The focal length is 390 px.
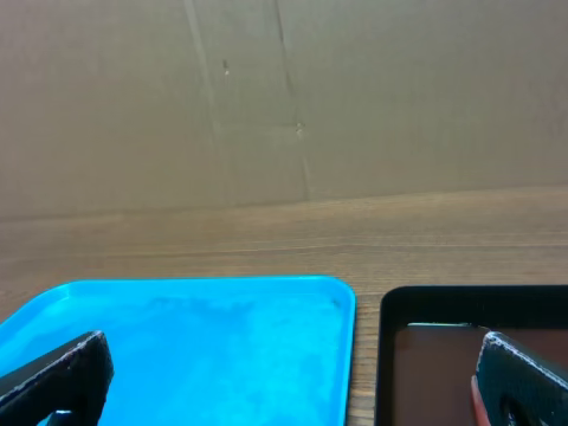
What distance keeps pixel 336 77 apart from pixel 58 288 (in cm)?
48.2

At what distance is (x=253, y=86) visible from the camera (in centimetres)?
60.2

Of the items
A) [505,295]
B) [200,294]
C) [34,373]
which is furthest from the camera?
[200,294]

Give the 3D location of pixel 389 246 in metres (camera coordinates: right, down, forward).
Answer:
(0.133, 0.042, 0.480)

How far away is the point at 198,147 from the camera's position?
2.213ft

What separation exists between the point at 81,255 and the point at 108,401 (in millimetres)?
362

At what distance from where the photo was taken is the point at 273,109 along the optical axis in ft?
1.997

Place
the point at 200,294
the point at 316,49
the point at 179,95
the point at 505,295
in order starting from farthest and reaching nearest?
the point at 179,95
the point at 316,49
the point at 200,294
the point at 505,295

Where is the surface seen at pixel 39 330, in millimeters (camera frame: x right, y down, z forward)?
(-286, 138, 454)

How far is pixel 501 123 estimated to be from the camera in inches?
20.86

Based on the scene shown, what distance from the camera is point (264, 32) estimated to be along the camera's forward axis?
1.848ft

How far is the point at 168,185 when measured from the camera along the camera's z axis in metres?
0.726

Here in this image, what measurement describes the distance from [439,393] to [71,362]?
0.896 ft

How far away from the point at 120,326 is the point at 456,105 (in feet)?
1.708

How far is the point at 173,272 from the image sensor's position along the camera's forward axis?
1.718 feet

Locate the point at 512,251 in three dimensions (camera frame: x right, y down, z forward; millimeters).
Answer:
(256, 43, 421)

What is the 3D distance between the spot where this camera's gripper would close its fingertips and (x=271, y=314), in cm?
31.6

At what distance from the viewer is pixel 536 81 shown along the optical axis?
0.497 m

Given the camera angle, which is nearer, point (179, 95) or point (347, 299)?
point (347, 299)

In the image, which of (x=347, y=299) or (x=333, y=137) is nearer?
(x=347, y=299)

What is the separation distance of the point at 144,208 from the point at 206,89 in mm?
282

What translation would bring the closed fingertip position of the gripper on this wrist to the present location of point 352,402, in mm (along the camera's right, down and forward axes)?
(50, 110, 194)

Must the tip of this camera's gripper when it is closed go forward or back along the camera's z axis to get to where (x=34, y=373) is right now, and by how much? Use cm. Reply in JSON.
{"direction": "back", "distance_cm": 2.4}

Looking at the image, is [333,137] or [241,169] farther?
[241,169]

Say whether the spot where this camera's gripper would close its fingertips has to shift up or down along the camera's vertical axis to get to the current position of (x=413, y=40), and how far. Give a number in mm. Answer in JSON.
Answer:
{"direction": "up", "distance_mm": 269}

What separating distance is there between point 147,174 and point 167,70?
201mm

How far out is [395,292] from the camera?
33.4 cm
